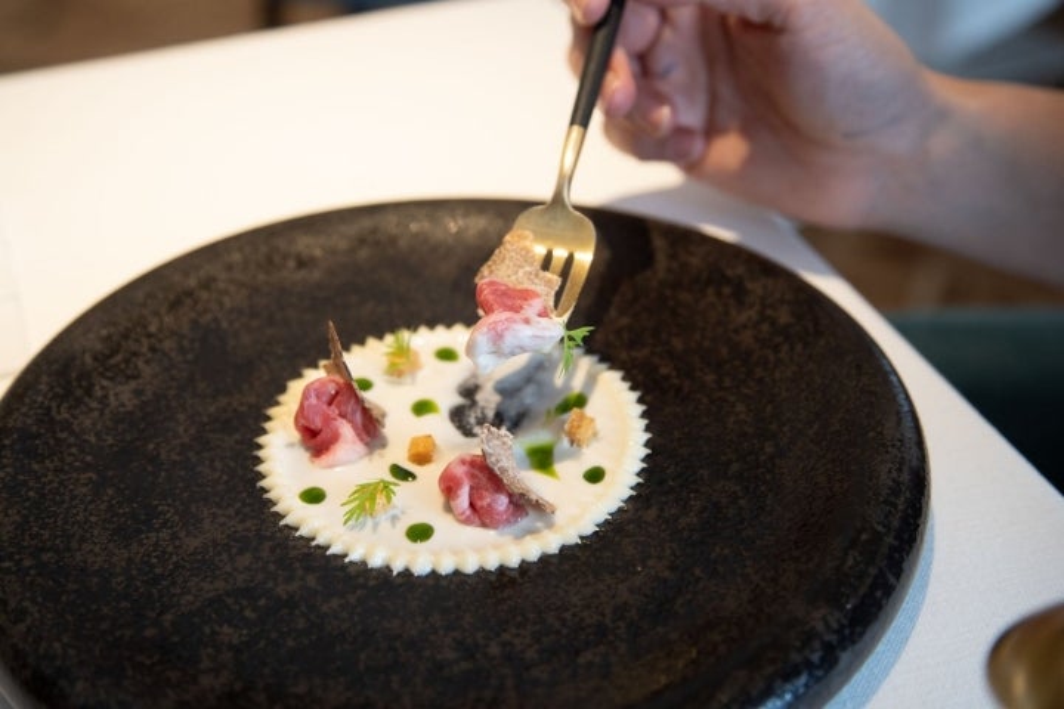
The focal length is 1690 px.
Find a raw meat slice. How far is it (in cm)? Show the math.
Pixel: (336, 421)
Endpoints: (316, 378), (352, 461)
Size in the image = sqrt((352 - 316)^2 + (461 - 378)^2) = 90 px
Real size: about 2.8 cm
Depth = focal length * real size / size in the image = 1690 * 2.8 / 90 = 52.6 cm
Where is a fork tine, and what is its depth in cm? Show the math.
Pixel: (574, 284)
Endpoints: (562, 318), (585, 251)
Size in the image = sqrt((585 - 562)^2 + (318 - 251)^2) = 71 px
Real size: about 2.3 cm
Depth = focal length * real size / size in the image = 1690 * 2.3 / 71 = 54.7 cm
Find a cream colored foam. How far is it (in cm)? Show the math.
Pixel: (449, 443)
Endpoints: (263, 476), (645, 452)
Size in the image = sqrt((645 - 263)^2 + (476 - 452)^2) = 383 px
Real size: about 11.5 cm
Depth = focal length * real size / size in the image = 1690 * 11.5 / 383 = 50.7 cm
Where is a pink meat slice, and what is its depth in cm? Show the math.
Pixel: (510, 324)
Endpoints: (466, 344), (547, 307)
Size in the image = sqrt((547 - 466)^2 + (344 - 307)^2) = 89 px
Real size: about 2.7 cm
Depth = focal length * real size / size in the image = 1690 * 2.7 / 89 = 51.3 cm
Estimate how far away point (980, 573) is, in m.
0.494
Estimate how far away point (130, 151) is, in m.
0.732
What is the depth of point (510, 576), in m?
0.471
